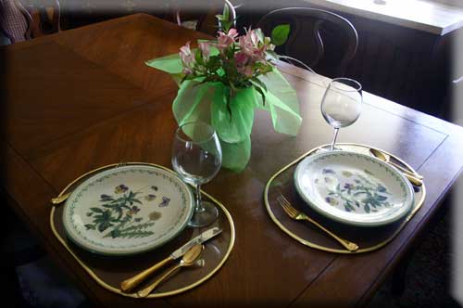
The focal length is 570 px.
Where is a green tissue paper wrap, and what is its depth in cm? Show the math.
Pixel: (237, 113)
Opposite edges: (146, 63), (298, 128)
Apparent size = sqrt((298 - 146)^2 + (128 - 63)^2) = 165 px
Actual size ≈ 38.3 cm
Distance = focal length * actual size / apparent size = 570 * 38.3 / 165 = 132.3 cm
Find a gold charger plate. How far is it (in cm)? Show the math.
Pixel: (143, 261)
Opposite edges: (57, 238), (228, 255)
Apparent size = sqrt((228 - 57)^2 + (255 - 238)^2) = 172 px
Actual size ≈ 32.7 cm
Distance = focal length * actual size / apparent size = 570 * 32.7 / 172 = 108.4 cm
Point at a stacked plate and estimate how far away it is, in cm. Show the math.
Pixel: (128, 210)
Opposite edges: (64, 223), (193, 198)
Apparent size = sqrt((193 - 64)^2 + (223 - 198)^2) = 131 px
Actual size ≈ 27.0 cm
Distance = focal length * actual size / apparent size = 570 * 27.0 / 131 = 117.5 cm
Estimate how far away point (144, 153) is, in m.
1.39
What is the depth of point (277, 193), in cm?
127.2
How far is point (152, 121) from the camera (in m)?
1.52
